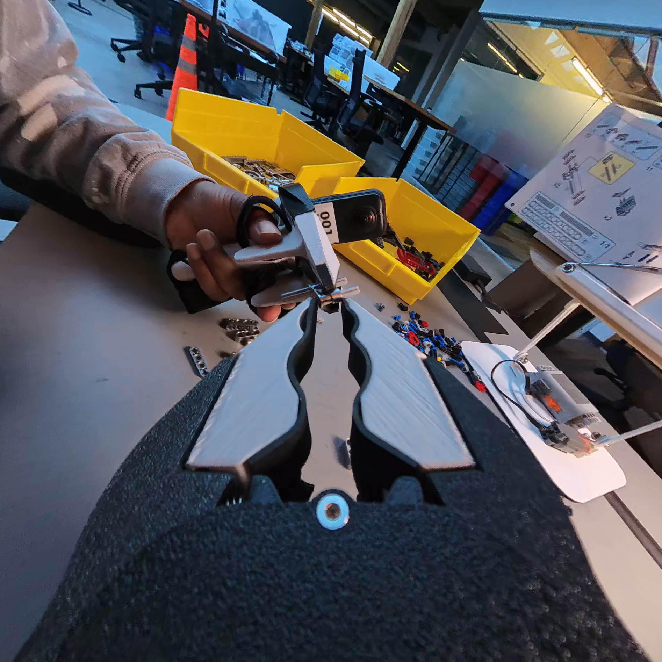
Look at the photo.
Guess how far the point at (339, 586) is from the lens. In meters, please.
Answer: 0.043 m
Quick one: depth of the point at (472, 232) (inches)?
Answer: 23.4 in
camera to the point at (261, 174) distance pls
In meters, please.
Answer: 0.554 m
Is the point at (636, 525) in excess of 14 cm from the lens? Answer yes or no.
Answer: yes
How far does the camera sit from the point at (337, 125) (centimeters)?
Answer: 356.1 cm
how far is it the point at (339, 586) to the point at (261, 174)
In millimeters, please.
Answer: 632 mm
